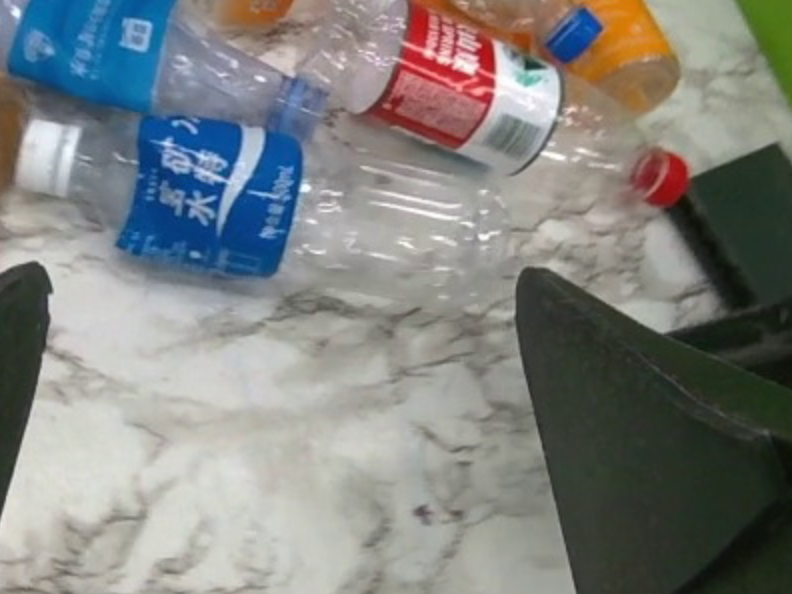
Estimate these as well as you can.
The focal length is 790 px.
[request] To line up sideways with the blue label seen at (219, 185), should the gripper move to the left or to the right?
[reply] left
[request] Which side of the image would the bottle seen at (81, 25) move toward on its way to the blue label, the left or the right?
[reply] right
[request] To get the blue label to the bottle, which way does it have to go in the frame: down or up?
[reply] up
